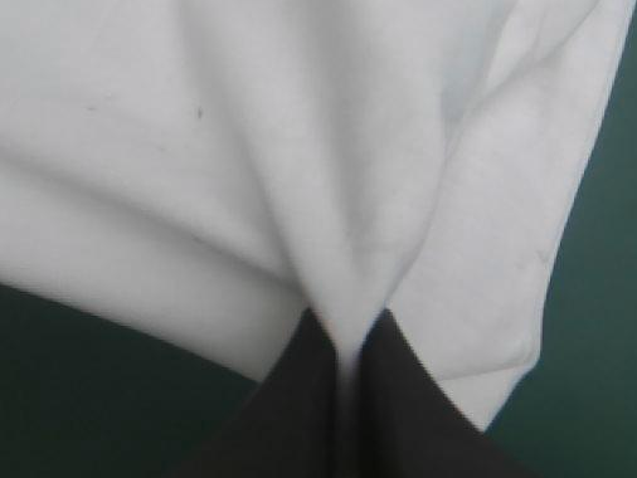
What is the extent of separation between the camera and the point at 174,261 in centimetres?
15.1

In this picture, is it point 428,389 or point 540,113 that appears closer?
point 428,389

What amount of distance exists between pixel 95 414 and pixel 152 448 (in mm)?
21

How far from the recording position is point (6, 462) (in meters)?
0.207

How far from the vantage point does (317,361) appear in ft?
0.320

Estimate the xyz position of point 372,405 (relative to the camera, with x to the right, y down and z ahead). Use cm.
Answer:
(0.8, 2.4, 9.1)

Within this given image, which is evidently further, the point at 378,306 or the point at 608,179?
the point at 608,179

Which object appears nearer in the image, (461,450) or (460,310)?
(461,450)

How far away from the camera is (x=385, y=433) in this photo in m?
0.081

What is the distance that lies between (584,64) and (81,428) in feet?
0.621

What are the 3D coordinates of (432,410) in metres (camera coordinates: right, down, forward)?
(0.015, 0.023, 0.084)

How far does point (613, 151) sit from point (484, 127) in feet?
0.142

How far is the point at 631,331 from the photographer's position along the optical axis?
0.617 ft

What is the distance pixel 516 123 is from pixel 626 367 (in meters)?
0.081

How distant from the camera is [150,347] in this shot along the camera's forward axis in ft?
0.643

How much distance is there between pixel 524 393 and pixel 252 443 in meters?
0.138

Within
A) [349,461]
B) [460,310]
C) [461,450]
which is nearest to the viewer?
[461,450]

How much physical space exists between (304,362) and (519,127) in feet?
0.366

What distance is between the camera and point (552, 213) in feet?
0.593

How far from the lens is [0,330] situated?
0.201 meters

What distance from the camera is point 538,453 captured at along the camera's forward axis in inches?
7.72

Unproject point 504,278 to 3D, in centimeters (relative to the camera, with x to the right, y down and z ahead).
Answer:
(5.3, 1.1, 17.7)

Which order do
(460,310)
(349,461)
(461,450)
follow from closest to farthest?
1. (461,450)
2. (349,461)
3. (460,310)
